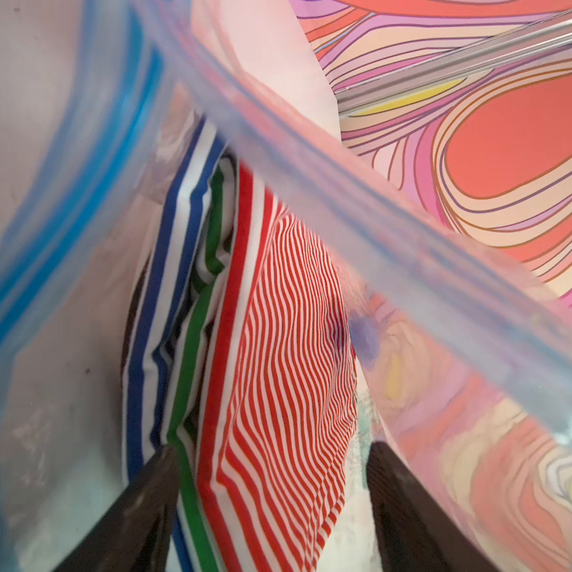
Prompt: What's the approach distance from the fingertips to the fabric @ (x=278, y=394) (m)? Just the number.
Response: 0.071

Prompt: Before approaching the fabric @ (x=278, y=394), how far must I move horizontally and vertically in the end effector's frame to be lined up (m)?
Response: right 0.004, down 0.046

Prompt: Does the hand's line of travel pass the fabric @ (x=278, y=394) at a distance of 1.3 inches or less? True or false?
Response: false

